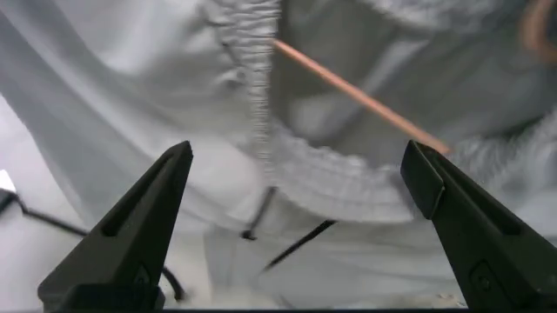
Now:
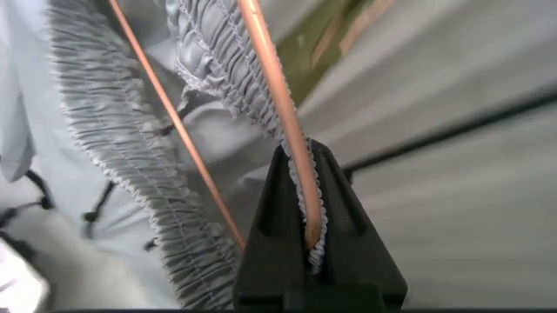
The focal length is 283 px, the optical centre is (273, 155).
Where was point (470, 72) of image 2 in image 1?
out of view
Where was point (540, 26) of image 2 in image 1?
out of view
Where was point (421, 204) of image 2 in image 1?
out of view
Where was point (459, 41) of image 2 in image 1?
out of view
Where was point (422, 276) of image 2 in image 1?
out of view
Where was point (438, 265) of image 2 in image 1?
out of view
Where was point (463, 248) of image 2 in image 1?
out of view
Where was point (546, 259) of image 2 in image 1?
out of view
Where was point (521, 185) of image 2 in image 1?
out of view
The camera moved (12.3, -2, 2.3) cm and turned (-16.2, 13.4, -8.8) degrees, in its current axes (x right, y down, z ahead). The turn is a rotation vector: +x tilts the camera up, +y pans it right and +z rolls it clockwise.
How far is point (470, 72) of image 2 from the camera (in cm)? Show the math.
Same point in image 1: out of view, so can't triangulate
Estimated depth: about 80.9 cm
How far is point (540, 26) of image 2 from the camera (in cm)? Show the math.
Same point in image 1: out of view, so can't triangulate
Estimated depth: about 66.6 cm
